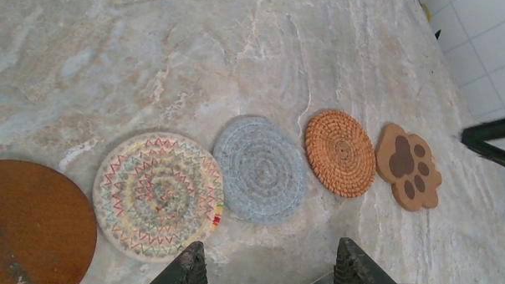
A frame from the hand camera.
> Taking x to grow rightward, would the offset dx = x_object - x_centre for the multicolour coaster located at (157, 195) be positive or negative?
Negative.
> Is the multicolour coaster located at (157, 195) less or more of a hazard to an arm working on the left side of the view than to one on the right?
More.
